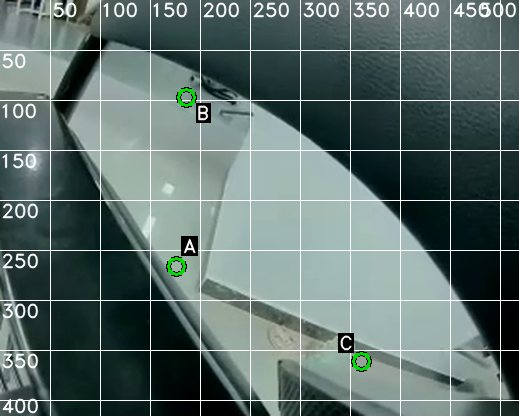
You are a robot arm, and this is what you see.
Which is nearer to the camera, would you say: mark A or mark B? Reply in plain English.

Closer: mark A

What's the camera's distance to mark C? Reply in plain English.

3.9 feet, roughly.

